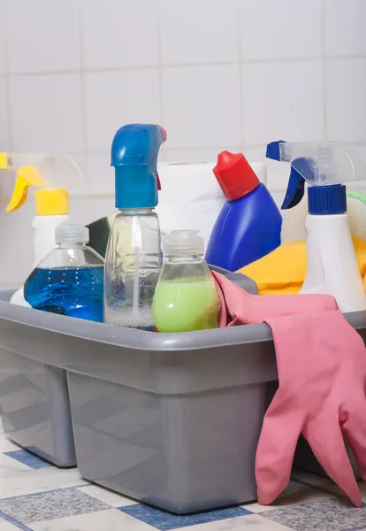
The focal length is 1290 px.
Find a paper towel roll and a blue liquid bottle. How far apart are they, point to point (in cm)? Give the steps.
Paper towel roll: pixel (193, 196), depth ≈ 175.3 cm
Blue liquid bottle: pixel (69, 277), depth ≈ 148.4 cm
Difference across the image ≈ 18.1 cm
Depth difference = 175.3 - 148.4 = 26.9 cm
Total distance = sqrt(difference across the image^2 + depth difference^2) = sqrt(18.1^2 + 26.9^2) = 32.4 cm
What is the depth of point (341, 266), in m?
1.38
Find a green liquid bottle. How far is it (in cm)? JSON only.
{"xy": [185, 287], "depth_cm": 132.5}
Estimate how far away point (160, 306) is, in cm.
133.0
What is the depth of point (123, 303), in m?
1.40
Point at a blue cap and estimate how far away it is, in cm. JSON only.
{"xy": [136, 165], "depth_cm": 140.4}
